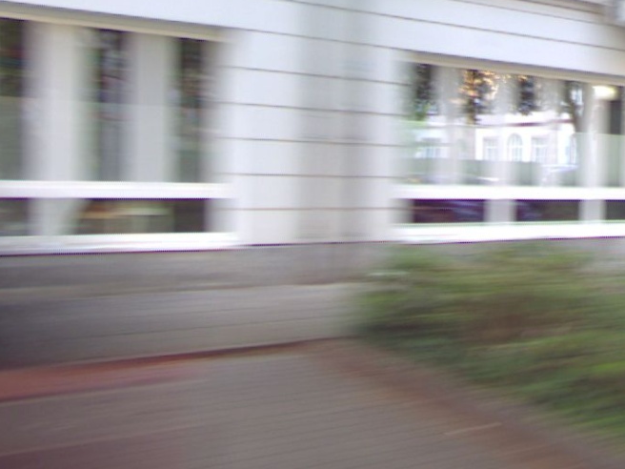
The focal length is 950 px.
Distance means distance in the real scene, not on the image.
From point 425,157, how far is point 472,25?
1518 mm

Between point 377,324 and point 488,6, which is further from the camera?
point 488,6

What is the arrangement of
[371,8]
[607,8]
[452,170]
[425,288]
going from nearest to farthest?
[425,288] < [371,8] < [452,170] < [607,8]

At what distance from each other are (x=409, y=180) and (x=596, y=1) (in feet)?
10.9

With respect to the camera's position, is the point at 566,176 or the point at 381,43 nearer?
the point at 381,43

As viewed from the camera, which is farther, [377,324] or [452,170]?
[452,170]

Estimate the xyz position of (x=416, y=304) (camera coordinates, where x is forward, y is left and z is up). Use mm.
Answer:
(6533, -716, -468)

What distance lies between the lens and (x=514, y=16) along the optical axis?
10605 millimetres

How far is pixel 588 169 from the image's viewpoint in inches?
455

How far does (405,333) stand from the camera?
6.58 metres

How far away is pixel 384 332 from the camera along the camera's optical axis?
6755mm

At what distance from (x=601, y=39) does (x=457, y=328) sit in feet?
20.4

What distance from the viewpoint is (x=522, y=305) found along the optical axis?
19.9ft

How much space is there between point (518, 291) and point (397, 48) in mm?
4580

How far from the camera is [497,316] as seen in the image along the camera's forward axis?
624 centimetres

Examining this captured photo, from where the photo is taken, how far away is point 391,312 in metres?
6.70

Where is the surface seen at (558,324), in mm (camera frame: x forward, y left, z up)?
(6268, -1659, -595)

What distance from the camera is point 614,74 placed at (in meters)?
11.6

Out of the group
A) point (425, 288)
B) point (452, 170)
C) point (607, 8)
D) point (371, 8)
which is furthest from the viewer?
point (607, 8)

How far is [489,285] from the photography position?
19.5ft

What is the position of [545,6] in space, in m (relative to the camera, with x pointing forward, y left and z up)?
(10.80, -2.71, 2.59)

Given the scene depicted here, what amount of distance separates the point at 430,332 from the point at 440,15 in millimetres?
4798

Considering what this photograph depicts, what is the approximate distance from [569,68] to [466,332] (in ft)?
19.0
